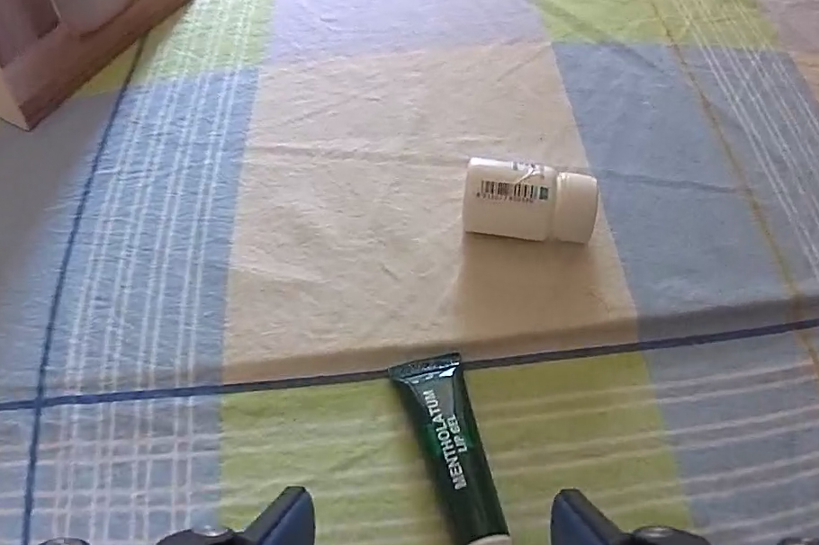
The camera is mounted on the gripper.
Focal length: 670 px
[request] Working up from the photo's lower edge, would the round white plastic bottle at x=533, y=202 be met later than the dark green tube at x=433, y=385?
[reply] Yes
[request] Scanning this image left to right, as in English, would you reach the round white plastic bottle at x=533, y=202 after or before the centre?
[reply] After
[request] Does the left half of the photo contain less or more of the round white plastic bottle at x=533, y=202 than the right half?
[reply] Less
